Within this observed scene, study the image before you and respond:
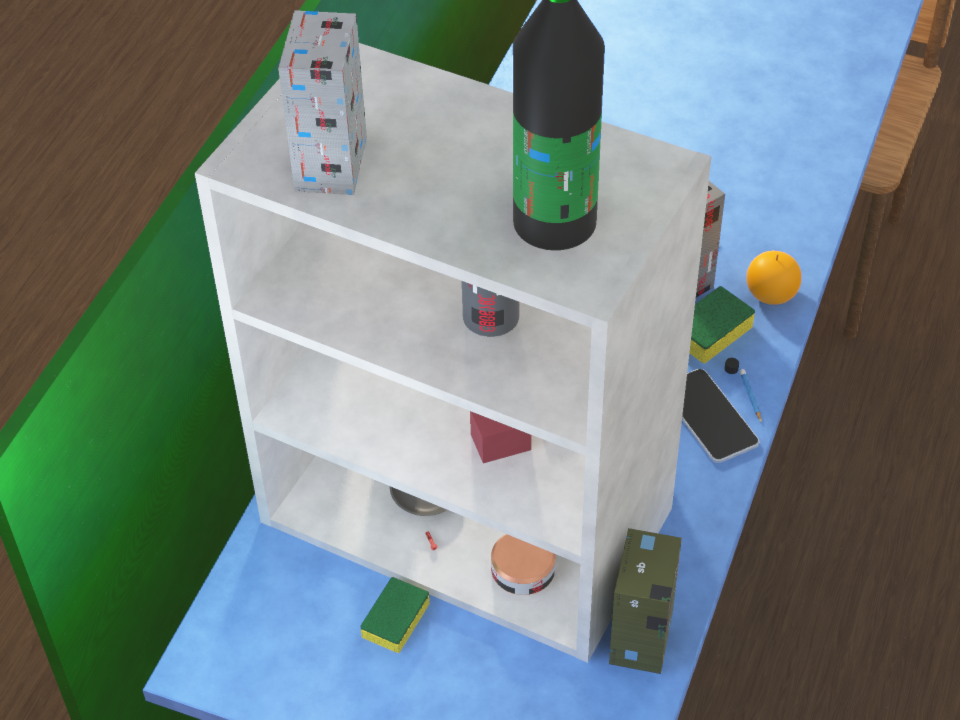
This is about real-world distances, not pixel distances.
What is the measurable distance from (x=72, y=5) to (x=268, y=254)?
2769 mm

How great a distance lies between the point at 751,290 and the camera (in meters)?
2.618

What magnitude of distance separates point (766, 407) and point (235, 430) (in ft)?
2.549

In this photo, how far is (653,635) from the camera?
85.19 inches

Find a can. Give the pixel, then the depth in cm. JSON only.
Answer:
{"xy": [521, 566], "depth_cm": 227.6}

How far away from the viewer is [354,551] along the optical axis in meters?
2.339

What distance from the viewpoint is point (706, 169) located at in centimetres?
190.8

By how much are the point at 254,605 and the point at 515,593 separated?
0.344 meters

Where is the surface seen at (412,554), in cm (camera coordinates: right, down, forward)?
(-9.0, 25.9, 233.4)

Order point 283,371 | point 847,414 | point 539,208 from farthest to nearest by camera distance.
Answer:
point 847,414
point 283,371
point 539,208

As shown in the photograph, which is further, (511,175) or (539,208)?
(511,175)

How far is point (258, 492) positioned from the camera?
7.668 feet

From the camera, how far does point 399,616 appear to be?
7.407 ft

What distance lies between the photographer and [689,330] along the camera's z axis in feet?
6.923

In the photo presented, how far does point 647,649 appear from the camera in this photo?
7.187ft

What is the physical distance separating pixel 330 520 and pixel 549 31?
3.106 feet

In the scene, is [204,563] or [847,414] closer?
[204,563]

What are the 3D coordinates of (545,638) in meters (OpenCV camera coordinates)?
(0.084, 0.357, 2.249)

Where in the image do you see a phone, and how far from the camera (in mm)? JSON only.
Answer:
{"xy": [715, 419], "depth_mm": 2488}
